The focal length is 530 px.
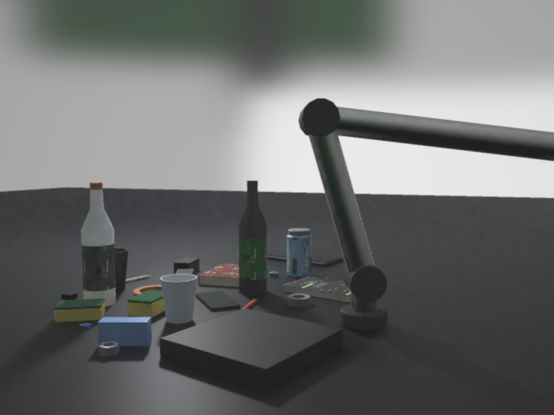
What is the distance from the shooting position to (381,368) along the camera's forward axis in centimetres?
90.2

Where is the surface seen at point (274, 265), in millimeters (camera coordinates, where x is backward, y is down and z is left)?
(-1791, 197, 8)

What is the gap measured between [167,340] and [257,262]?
47.6cm

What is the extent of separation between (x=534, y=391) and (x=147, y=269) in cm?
122.7

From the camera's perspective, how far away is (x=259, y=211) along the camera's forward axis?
1397 mm

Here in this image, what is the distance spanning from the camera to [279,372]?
0.843 metres

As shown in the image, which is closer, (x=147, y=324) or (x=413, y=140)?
(x=147, y=324)

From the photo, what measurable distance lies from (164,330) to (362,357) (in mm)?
416

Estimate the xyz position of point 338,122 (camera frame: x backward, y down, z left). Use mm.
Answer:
(-1059, -170, -125)

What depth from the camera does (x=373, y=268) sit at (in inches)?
42.85

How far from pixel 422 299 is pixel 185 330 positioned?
64.5 centimetres

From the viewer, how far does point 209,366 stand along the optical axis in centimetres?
88.6

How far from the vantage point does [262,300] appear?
4.392ft

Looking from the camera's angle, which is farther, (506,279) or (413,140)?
(506,279)

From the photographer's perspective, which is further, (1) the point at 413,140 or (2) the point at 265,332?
(1) the point at 413,140

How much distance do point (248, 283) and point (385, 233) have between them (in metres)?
1.331

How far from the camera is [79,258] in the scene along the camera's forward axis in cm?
191.7

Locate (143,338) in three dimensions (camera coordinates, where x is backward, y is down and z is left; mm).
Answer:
(-1007, 251, 255)

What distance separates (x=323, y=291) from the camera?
136.1cm

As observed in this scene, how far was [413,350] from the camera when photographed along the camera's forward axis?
0.987 meters

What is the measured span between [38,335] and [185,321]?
0.296 m

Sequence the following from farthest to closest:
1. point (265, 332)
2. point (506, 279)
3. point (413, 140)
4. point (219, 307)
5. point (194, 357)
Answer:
1. point (506, 279)
2. point (219, 307)
3. point (413, 140)
4. point (265, 332)
5. point (194, 357)

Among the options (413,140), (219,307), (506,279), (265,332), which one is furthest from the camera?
(506,279)
